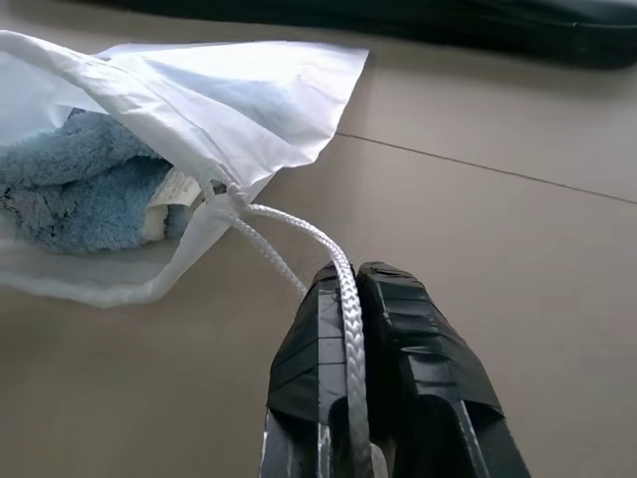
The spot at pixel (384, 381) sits 6cm from the camera.
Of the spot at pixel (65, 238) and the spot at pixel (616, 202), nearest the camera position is the spot at pixel (65, 238).
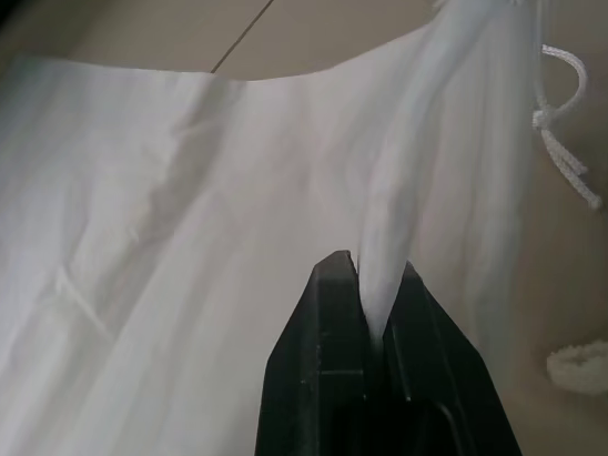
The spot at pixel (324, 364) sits 6cm from the camera.
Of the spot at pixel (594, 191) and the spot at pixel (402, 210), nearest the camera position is the spot at pixel (402, 210).
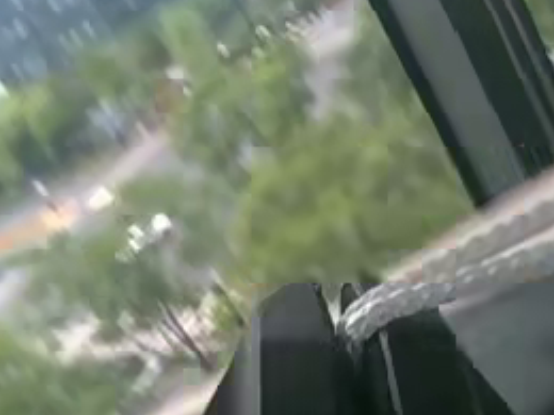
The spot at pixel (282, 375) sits 7cm from the camera.
